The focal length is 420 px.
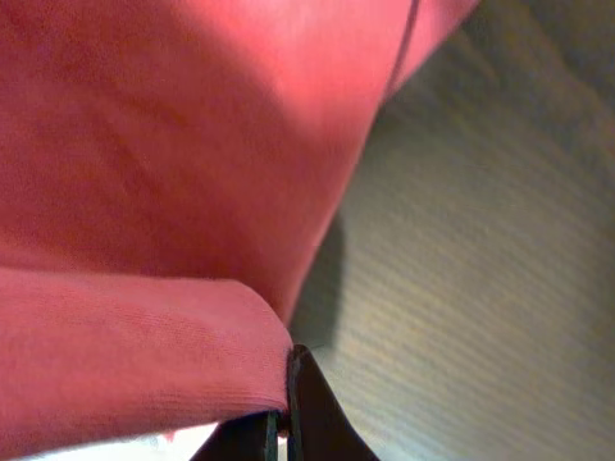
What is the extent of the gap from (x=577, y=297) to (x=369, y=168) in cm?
11.7

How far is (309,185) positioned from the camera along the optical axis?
0.149 metres

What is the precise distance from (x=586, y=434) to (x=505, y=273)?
0.113 m

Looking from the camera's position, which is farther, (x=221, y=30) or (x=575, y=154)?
(x=575, y=154)

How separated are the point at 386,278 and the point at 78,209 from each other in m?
0.118

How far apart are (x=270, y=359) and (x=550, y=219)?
145 millimetres

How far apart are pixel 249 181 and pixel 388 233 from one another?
0.060 m

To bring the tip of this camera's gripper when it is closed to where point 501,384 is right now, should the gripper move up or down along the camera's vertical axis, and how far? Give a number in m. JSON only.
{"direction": "down", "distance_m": 0.038}

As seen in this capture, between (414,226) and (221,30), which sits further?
(414,226)

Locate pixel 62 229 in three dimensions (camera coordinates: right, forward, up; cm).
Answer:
(-8.2, 13.3, 0.0)

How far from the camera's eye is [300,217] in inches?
6.00

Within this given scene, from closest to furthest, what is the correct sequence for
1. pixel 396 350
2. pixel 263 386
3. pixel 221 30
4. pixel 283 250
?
pixel 263 386 → pixel 221 30 → pixel 283 250 → pixel 396 350

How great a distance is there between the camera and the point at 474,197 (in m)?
0.168

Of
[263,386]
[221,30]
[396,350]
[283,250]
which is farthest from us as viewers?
[396,350]

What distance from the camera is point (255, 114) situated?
0.136 meters

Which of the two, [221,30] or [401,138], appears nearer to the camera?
[221,30]

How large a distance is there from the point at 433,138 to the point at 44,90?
0.134 m

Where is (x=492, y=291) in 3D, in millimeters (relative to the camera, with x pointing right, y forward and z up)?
(79, 184, -26)

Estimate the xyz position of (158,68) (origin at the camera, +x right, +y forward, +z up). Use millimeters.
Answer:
(-47, 127, 51)

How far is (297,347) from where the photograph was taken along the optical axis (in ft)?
0.306

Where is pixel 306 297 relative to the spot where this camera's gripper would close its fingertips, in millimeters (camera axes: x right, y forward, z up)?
(6, 75, 7)

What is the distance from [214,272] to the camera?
150 mm

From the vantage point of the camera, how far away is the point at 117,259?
0.455 ft

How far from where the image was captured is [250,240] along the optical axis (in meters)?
0.149

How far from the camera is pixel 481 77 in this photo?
0.153m

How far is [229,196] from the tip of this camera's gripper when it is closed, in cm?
6.9

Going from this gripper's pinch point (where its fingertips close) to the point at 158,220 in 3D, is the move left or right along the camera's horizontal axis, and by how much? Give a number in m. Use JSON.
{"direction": "left", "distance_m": 0.045}
